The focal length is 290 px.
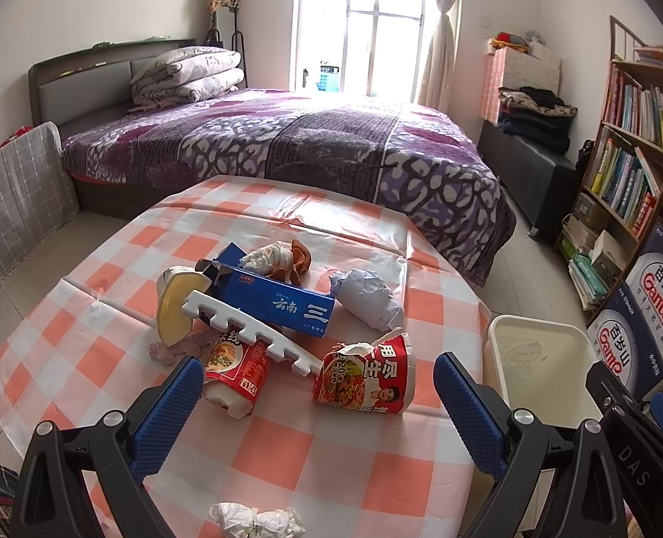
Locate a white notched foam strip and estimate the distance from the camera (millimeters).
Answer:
(250,332), 236 millimeters

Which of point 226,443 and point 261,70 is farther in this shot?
point 261,70

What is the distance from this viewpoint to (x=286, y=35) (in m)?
1.960

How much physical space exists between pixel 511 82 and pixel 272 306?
2.137m

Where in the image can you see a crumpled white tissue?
(257, 526)

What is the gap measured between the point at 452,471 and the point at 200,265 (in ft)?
1.034

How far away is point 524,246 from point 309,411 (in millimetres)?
1201

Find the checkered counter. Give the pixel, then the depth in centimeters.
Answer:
[371, 473], 19.2 centimeters

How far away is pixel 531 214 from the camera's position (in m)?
1.096

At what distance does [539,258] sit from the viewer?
3.236 feet

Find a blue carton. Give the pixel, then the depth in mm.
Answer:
[278, 301], 264 mm

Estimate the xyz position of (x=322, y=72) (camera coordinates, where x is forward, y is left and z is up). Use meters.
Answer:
(2.286, 0.067, 1.907)

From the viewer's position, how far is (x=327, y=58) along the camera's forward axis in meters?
2.167

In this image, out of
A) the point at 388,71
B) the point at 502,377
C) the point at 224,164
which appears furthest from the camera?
the point at 388,71

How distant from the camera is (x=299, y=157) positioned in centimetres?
60.1

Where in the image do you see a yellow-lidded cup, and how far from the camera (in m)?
[174, 306], 0.242 m

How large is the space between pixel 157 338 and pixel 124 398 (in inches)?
3.24

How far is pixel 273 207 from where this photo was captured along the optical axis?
19.26 inches

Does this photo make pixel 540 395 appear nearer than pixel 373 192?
Yes

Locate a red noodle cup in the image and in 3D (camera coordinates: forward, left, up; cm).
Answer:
(369,380), at (22.3, -3.2, -9.2)

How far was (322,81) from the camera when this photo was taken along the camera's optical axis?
235.6 centimetres

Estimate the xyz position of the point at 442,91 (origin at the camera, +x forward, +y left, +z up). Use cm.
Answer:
(189.3, -92.5, 146.8)

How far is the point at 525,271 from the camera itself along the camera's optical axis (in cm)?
89.5
